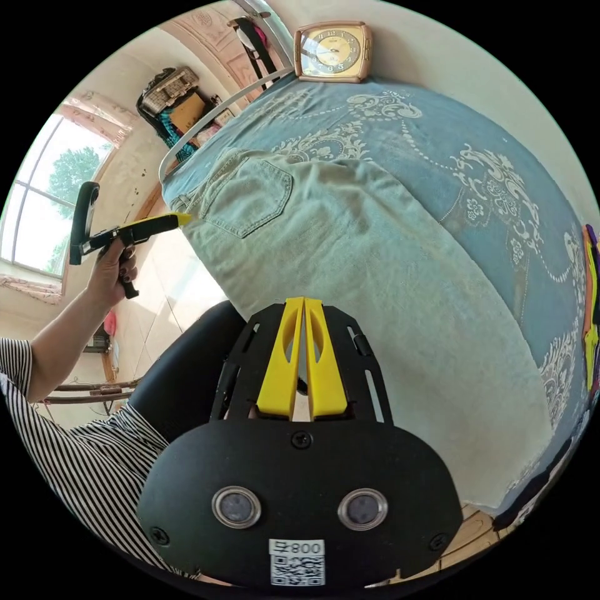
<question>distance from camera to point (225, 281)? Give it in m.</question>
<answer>0.293 m</answer>
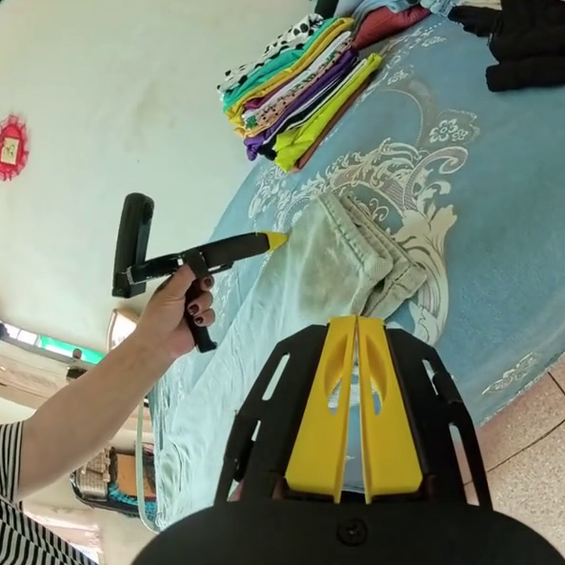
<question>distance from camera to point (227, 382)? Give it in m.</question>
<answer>0.529 m</answer>
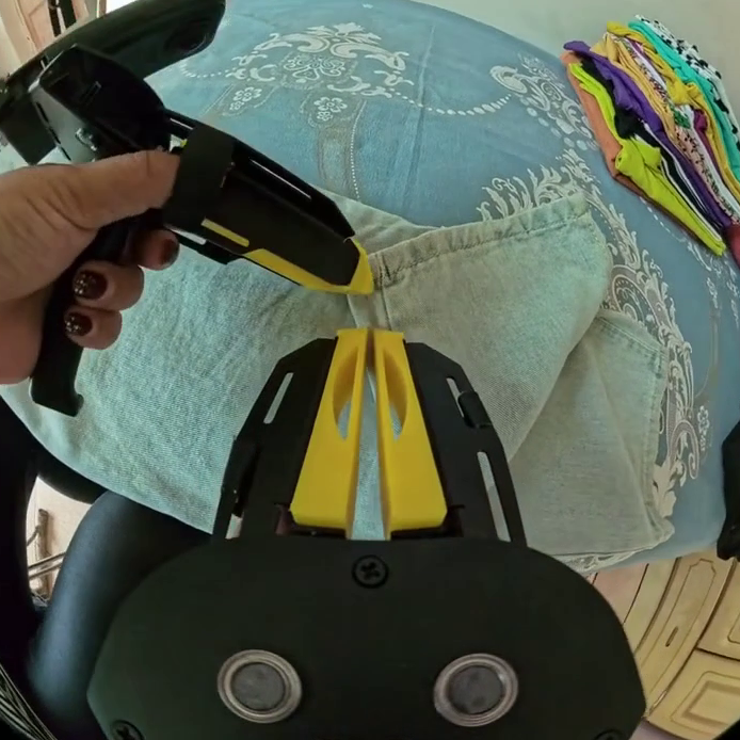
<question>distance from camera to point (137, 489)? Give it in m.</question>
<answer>0.160 m</answer>
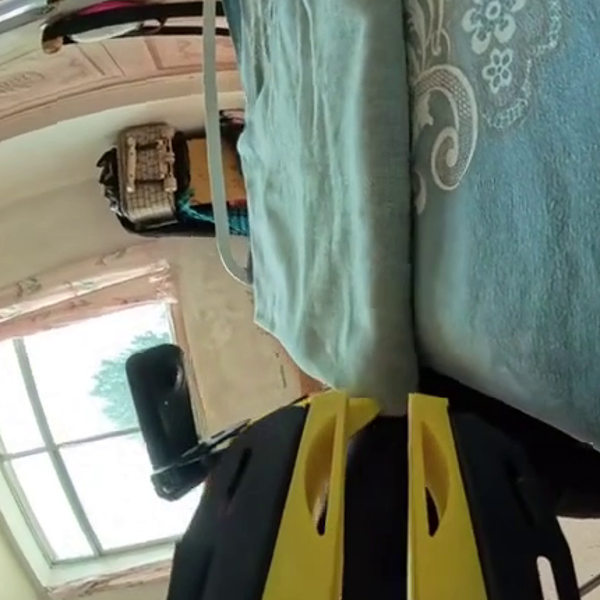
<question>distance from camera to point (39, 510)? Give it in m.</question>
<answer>3.210 m</answer>
